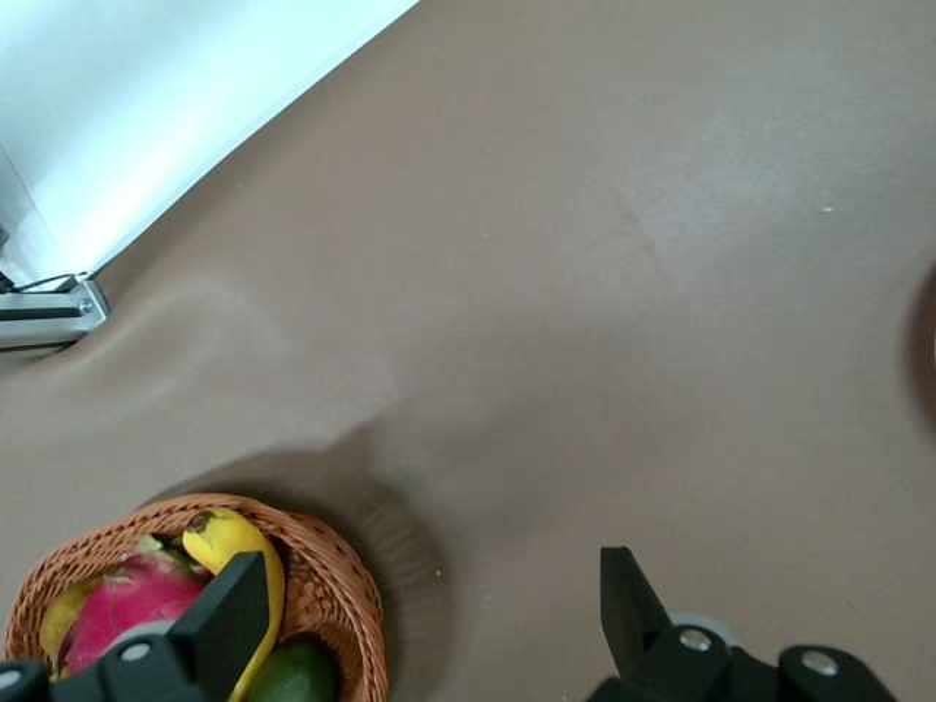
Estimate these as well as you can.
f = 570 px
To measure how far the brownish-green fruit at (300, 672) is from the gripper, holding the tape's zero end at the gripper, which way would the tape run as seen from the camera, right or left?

Left.

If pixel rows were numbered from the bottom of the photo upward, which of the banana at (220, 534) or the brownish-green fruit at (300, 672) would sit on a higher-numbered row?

The banana.

